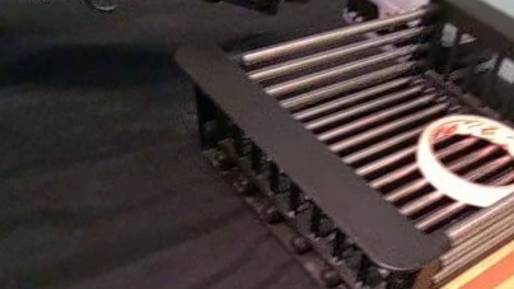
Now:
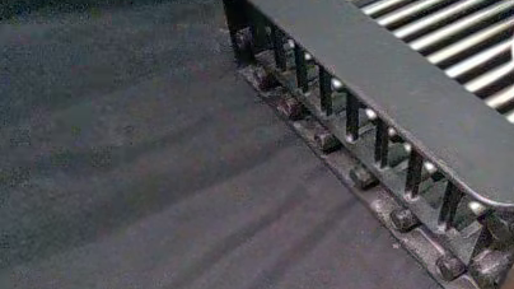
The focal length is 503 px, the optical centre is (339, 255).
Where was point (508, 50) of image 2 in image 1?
[413, 153]
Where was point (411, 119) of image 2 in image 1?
[336, 209]
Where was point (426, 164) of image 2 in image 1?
[347, 237]
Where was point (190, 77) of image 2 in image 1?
[160, 153]
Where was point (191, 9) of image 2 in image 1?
[162, 96]
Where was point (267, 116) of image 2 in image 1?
[225, 191]
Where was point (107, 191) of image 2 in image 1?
[87, 244]
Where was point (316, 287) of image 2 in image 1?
out of view
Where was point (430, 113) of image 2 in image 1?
[349, 206]
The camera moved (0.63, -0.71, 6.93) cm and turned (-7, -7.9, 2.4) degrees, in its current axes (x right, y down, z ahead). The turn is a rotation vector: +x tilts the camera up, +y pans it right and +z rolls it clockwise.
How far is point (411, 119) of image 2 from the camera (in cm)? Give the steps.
In image 1: (336, 209)
Lens distortion: small
Without the rotation = (336, 209) rotated by (7, 7.9, -2.4) degrees = (403, 144)
Shift in y = 144 − 119 = 25 px
Pixels from centre = 144 − 255 = -111 px
Depth = (focal length × move down − pixels from centre × move ahead) ÷ shift = (503 × (-0.71) − (-111) × 6.93) ÷ 25 = (-357.13 − (-769.23)) ÷ 25 = 412.1 ÷ 25 = 16.5 cm
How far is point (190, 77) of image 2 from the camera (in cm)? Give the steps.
In image 1: (160, 153)
Lens distortion: small
Without the rotation = (160, 153) rotated by (7, 7.9, -2.4) degrees = (225, 99)
Shift in x = 225 − 190 = 35 px
Pixels from centre = 225 − 339 = -114 px
Depth = (focal length × move right − pixels from centre × move ahead) ÷ shift = (503 × 0.63 − (-114) × 6.93) ÷ 35 = (316.89 − (-790.02)) ÷ 35 = 1106.91 ÷ 35 = 31.6 cm
